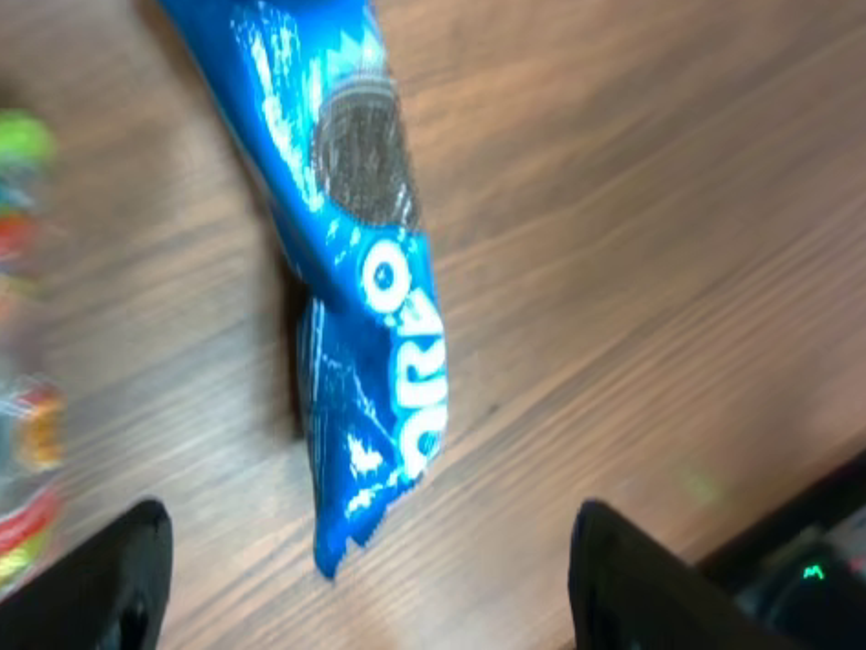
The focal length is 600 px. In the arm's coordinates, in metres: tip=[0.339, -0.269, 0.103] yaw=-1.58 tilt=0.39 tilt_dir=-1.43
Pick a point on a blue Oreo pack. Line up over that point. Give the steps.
Blue Oreo pack: pixel (284, 44)
Where the gripper would land: (229, 298)
Gap right in the image ~ 0.010 m
Gap up in the image ~ 0.073 m
Image right, in the arm's axes = (cos(yaw), sin(yaw)) = (cos(-1.58), sin(-1.58)) = (-0.009, -1.000)
Image up, in the arm's axes = (-sin(yaw), cos(yaw)) = (1.000, -0.009)
Move = gap right * image right + gap up * image up = 0.010 * (-0.009, -1.000) + 0.073 * (1.000, -0.009) = (0.073, -0.011) m
Goal = tip + move = (0.339, -0.269) + (0.073, -0.011) = (0.412, -0.280) m
Length of the move = sqrt(0.073**2 + (-0.011)**2) = 0.074 m
Lined up already (within 0.02 m)? 0.074 >= 0.02, so no
